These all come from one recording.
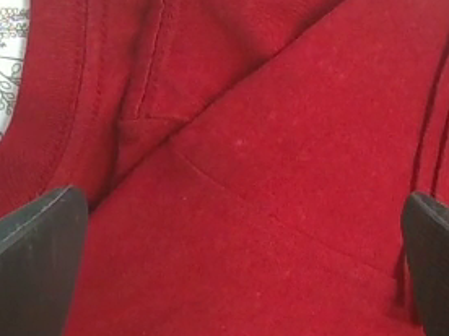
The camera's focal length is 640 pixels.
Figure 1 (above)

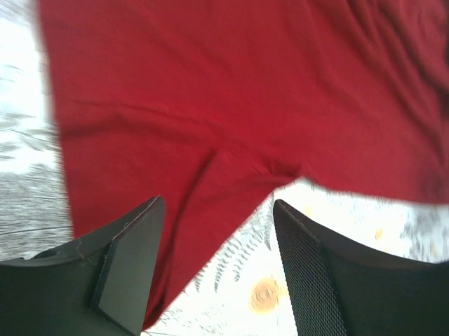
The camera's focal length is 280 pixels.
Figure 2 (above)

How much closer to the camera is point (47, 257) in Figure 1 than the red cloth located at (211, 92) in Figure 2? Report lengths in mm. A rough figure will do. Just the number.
108

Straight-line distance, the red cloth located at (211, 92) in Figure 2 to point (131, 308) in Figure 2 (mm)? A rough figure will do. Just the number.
181

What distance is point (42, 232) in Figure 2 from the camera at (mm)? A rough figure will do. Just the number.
183

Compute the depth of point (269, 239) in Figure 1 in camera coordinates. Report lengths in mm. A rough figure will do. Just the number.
223

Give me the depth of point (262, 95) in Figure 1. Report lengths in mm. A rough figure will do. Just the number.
211

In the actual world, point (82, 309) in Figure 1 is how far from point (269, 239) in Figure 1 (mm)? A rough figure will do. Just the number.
66

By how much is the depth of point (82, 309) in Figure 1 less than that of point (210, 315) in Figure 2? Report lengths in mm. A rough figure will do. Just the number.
34

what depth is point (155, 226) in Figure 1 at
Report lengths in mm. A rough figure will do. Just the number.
210

